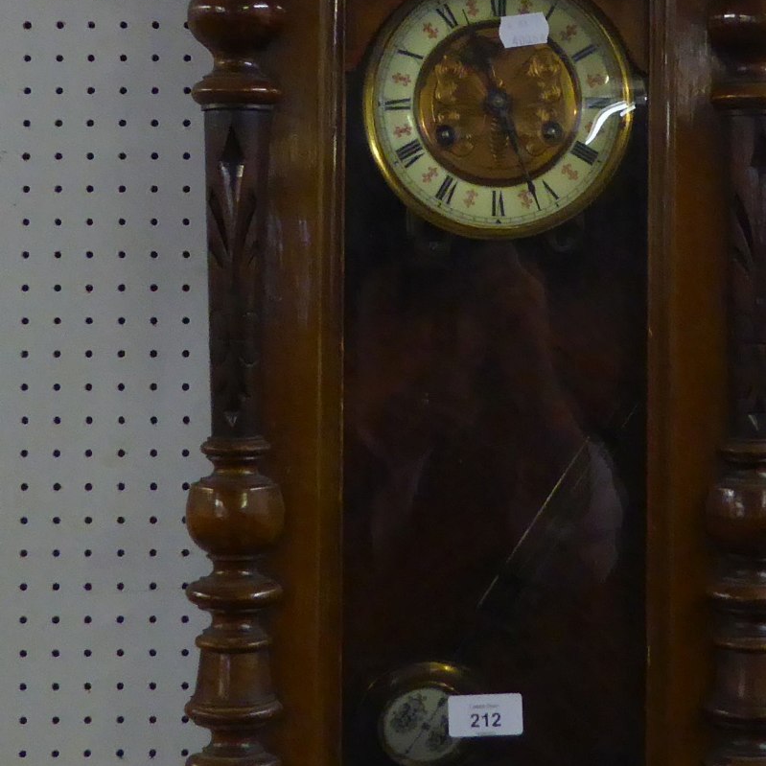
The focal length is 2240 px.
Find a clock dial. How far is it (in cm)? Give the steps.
Pixel: (498, 103)
Edges: (367, 127), (632, 79)
Apparent size = √((632 − 367)² + (127 − 79)²) = 269 px
Physical size ≈ 15.4 cm
Depth = focal length × physical size ÷ apparent size = 2240 × 15.4 ÷ 269 = 128.2 cm
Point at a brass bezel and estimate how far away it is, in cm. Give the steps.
Pixel: (509, 224)
Edges: (362, 119), (643, 99)
Apparent size = √((643 − 362)² + (119 − 99)²) = 282 px
Physical size ≈ 16.1 cm
Depth = focal length × physical size ÷ apparent size = 2240 × 16.1 ÷ 282 = 127.9 cm
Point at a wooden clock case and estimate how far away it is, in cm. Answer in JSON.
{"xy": [717, 117], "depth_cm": 128.2}
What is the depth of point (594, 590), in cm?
128.4
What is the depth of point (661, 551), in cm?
127.9
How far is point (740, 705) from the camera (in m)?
1.26
